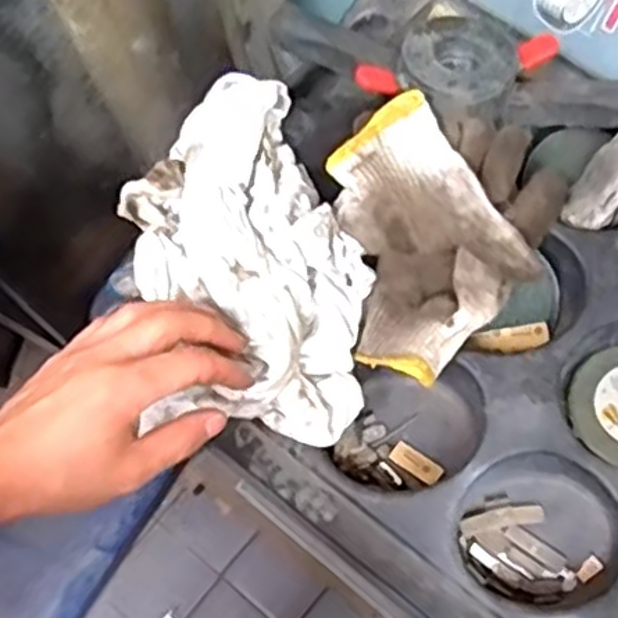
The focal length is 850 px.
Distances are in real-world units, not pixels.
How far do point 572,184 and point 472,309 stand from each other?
154mm

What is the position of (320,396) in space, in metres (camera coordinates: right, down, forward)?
(0.008, 0.060, 0.578)

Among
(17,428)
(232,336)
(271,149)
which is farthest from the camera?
(271,149)

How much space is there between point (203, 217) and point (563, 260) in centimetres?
25.9

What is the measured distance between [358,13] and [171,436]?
1.401ft

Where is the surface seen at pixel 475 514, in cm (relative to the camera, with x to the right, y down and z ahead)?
(12.3, 15.2, 60.7)

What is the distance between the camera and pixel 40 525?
1.368m

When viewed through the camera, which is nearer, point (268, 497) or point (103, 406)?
point (103, 406)

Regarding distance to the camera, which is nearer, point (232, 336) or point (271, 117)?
point (232, 336)

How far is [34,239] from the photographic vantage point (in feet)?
4.706

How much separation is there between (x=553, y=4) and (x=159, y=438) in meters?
0.453

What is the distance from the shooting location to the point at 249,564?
145.2 cm

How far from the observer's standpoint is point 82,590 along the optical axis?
1413mm

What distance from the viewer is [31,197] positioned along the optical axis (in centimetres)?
139.2

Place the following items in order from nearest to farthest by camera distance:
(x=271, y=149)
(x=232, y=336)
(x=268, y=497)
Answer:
(x=232, y=336) → (x=271, y=149) → (x=268, y=497)

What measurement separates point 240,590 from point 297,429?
3.099ft

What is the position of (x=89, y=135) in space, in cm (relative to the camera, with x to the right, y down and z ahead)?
(-35.0, -27.7, 141.6)

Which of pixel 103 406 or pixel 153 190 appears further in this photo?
pixel 153 190

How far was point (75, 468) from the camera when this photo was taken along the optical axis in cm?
45.9

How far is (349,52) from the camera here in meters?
0.631

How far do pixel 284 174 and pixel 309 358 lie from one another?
125 mm

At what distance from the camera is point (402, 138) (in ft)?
1.905

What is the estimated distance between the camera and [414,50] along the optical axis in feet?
1.985
